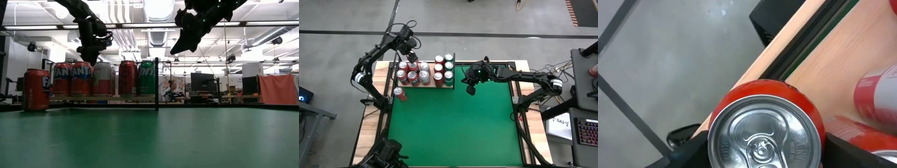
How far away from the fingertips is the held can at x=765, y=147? I estimate 2.2 cm.
